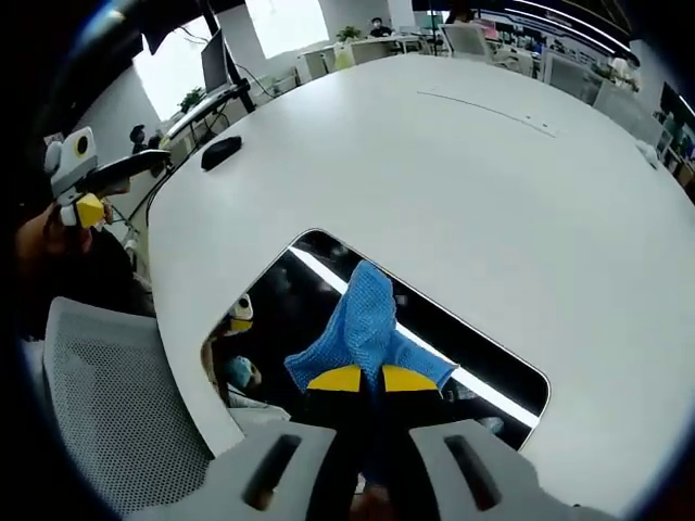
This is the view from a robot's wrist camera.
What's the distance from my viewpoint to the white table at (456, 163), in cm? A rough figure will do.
about 22 cm
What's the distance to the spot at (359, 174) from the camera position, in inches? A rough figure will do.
about 9 in
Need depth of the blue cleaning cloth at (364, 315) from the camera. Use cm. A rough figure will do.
about 11 cm
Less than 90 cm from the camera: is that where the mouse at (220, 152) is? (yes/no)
yes
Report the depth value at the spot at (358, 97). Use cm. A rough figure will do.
about 40 cm
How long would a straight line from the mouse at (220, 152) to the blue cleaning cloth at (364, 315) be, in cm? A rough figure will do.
about 45 cm
